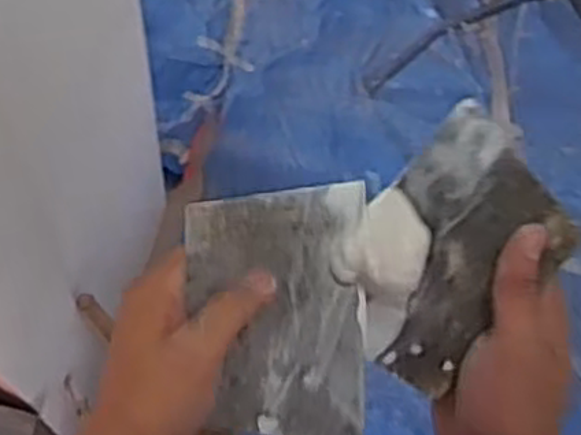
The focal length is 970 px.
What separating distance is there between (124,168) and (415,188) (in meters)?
1.047

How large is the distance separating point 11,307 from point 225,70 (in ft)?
4.561

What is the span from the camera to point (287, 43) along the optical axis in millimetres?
2440

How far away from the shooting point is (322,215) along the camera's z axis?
20.83 inches

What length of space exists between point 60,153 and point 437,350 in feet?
2.578

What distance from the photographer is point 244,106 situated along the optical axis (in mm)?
2372

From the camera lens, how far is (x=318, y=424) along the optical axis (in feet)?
1.700

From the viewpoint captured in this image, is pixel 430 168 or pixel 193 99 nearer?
pixel 430 168

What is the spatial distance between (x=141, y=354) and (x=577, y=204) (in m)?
1.939

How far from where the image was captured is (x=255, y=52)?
2.431 m

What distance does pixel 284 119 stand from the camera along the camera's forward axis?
2.388m

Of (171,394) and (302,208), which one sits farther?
(302,208)

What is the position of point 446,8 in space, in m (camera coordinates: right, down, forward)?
(0.391, -0.526, 2.466)

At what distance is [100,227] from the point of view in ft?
4.669

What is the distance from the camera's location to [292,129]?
2.386 metres

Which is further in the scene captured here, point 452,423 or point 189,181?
point 189,181

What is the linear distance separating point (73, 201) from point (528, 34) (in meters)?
1.574

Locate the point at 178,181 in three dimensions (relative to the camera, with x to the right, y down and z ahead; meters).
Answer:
(-0.256, -0.083, 2.216)

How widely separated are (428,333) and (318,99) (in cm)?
193.3

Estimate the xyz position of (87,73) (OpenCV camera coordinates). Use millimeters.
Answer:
(-261, -186, 1231)

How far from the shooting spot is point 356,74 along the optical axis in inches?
96.28

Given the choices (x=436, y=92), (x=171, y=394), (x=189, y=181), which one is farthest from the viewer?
(x=436, y=92)

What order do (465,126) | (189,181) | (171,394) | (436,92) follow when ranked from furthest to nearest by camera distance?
(436,92) → (189,181) → (465,126) → (171,394)
